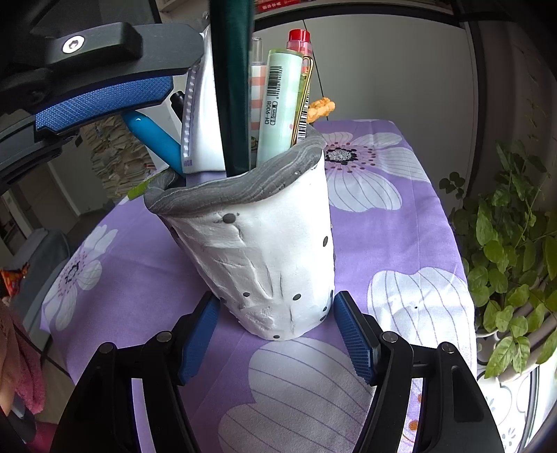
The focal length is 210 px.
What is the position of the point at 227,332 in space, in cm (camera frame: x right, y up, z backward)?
(-3.1, -6.0, -12.6)

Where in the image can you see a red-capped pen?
[299, 40]

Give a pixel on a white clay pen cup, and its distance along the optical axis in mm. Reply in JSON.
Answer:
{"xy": [264, 264], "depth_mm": 72}

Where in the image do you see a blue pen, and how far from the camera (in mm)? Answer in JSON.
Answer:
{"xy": [151, 138], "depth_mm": 69}

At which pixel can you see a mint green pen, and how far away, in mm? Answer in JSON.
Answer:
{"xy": [280, 108], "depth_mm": 53}

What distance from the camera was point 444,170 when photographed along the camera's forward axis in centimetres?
55.5

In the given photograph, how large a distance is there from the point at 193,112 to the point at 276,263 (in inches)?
2.42

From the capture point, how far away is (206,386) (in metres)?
0.100

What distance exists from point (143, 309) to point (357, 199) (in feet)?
0.726

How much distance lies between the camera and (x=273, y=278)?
0.254 ft

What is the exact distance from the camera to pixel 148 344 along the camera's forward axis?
6.6cm

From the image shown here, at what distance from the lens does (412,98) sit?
44.3cm

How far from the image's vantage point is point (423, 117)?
0.469 metres

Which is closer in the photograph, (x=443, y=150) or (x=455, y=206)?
(x=455, y=206)

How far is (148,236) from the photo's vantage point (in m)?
0.241

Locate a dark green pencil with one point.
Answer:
(231, 87)

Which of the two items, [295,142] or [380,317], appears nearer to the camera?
[295,142]

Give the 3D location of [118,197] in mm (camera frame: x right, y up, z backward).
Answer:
(-1212, 314, -1294)

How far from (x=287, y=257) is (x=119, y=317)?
0.607ft

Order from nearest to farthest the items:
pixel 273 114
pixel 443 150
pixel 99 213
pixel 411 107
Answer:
pixel 273 114
pixel 411 107
pixel 443 150
pixel 99 213

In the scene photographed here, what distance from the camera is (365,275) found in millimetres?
131
